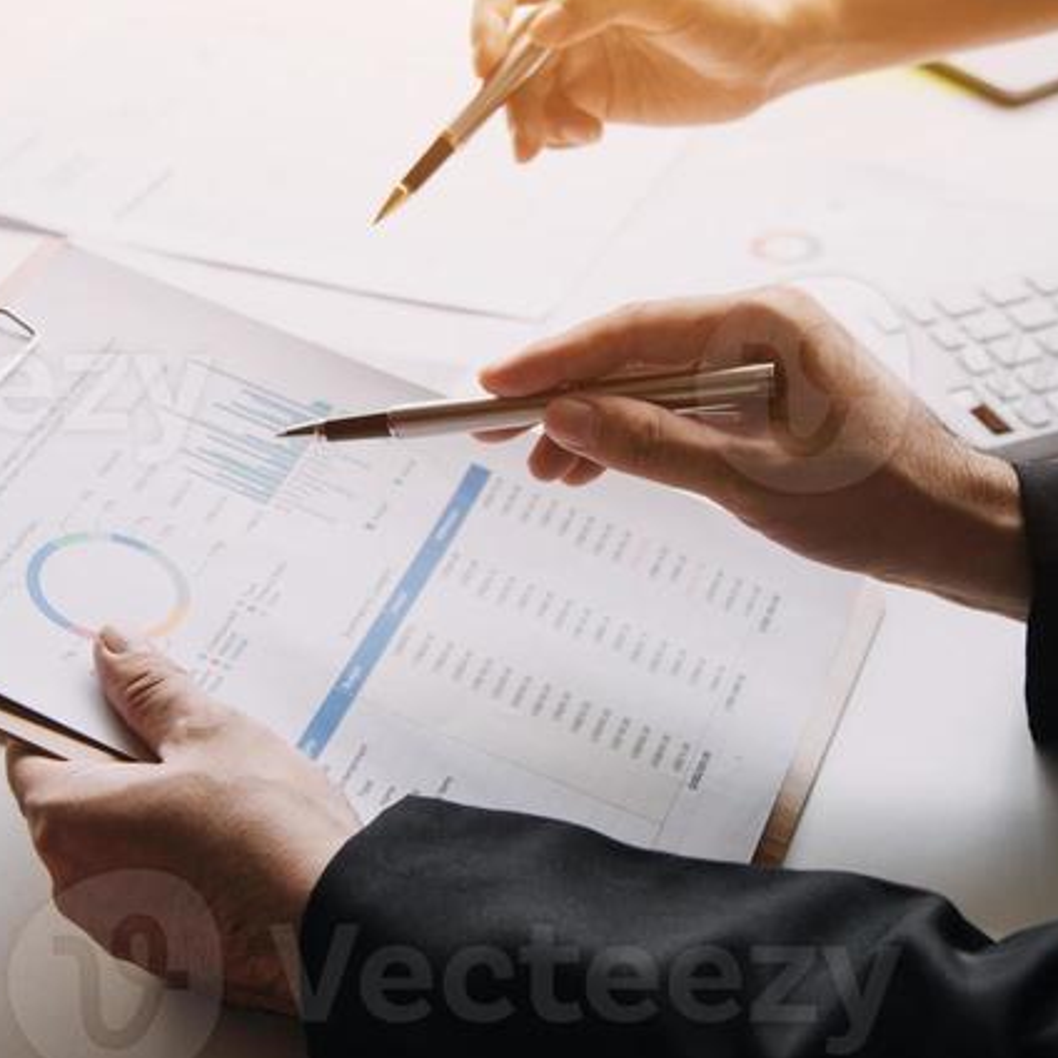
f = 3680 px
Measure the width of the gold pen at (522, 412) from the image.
0.4 inches

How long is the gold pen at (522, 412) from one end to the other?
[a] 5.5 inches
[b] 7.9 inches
[a]

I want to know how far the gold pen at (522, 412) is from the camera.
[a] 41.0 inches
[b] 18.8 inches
[a]

